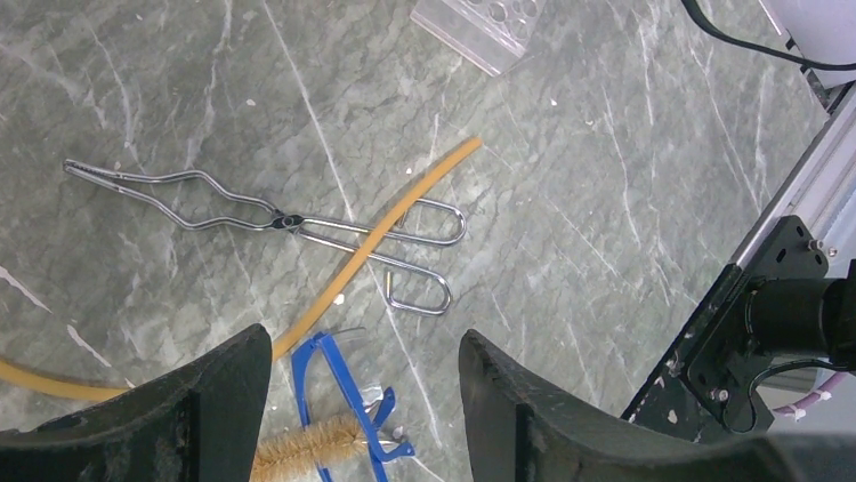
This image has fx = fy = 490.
Figure out whether the tan rubber hose located at column 21, row 377 lies left or right of the hand. Tell me briefly.
Answer:
Left, no doubt.
Teleop check — nudging the hand 0.021 metres forward, would it still be short of the tan rubber hose located at column 21, row 377? (Y/N)
Answer:
Y
